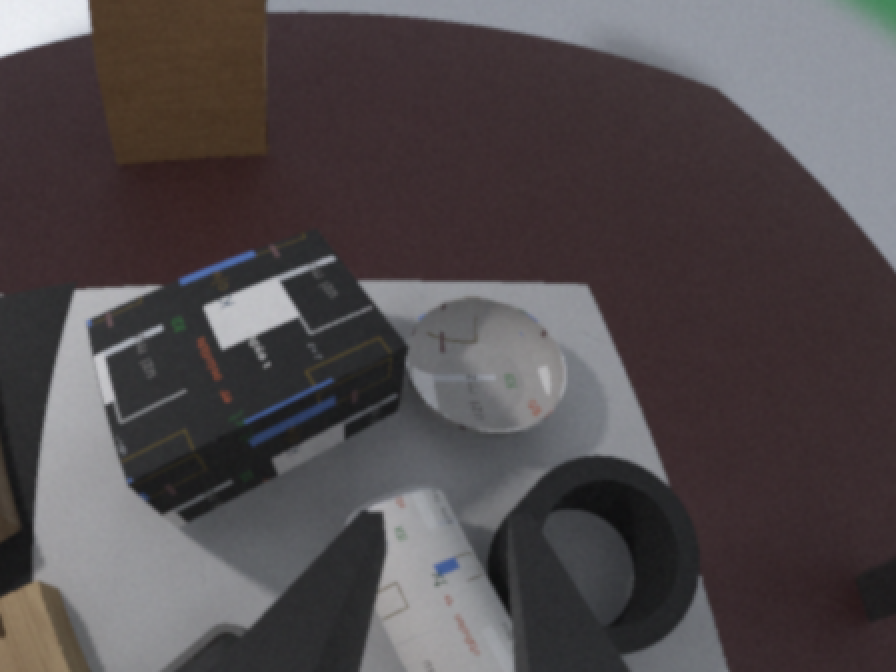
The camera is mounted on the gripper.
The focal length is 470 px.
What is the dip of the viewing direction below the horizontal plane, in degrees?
50
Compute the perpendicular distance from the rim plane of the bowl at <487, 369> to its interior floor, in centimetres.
2.4
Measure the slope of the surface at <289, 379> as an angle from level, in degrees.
0
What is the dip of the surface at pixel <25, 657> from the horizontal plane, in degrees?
0
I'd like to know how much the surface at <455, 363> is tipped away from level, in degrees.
0
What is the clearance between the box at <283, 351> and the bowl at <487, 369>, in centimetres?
0.7
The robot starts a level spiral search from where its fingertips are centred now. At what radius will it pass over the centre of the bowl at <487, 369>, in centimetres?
13.5
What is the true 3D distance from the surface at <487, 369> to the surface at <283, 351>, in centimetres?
14.2
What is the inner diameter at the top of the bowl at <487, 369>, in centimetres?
9.9
